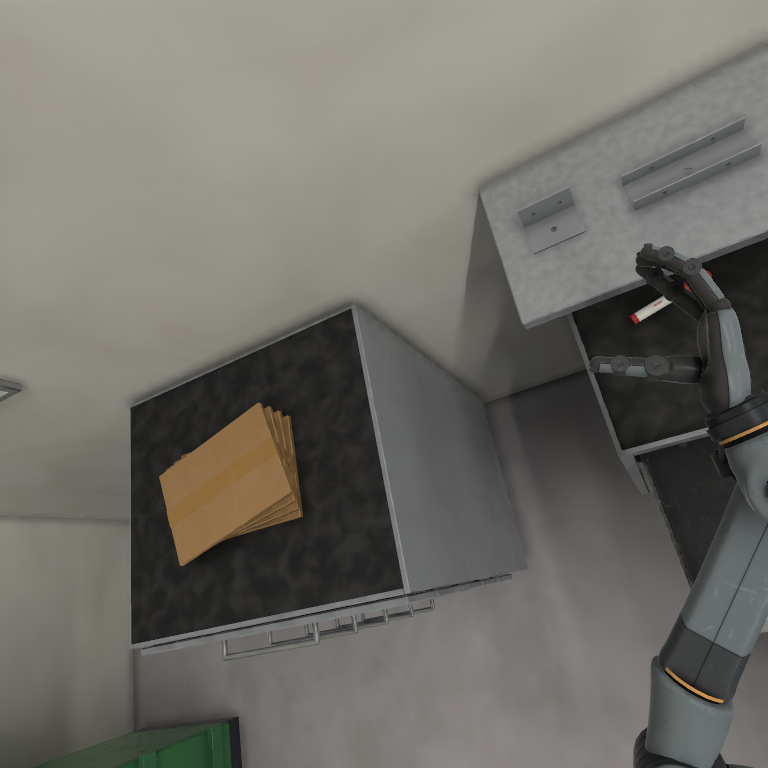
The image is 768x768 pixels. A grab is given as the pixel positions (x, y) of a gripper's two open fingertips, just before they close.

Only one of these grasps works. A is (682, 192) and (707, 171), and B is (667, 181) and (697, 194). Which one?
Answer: B

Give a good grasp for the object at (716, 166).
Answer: [[686, 172], [703, 192]]

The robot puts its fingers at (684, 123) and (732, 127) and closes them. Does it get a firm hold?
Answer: No

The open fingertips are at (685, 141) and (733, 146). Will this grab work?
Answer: Yes

